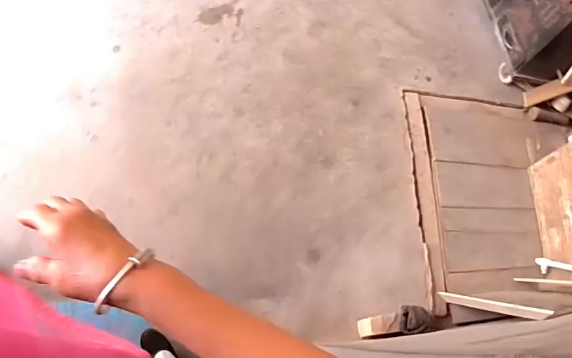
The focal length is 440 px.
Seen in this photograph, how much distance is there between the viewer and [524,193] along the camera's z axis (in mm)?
1616

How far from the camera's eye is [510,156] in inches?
64.64

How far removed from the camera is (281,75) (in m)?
1.54

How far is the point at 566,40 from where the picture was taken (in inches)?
54.39

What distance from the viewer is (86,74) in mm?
1427

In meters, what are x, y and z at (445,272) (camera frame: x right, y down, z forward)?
(0.559, 0.322, 1.433)

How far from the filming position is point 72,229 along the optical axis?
0.959ft

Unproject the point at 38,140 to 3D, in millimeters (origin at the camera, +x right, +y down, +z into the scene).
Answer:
(-860, -149, 1334)

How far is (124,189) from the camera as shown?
4.425 feet

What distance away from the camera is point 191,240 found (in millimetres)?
1297

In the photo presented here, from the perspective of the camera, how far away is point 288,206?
1380mm

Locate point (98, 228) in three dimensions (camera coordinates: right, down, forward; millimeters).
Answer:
(-142, 35, 306)
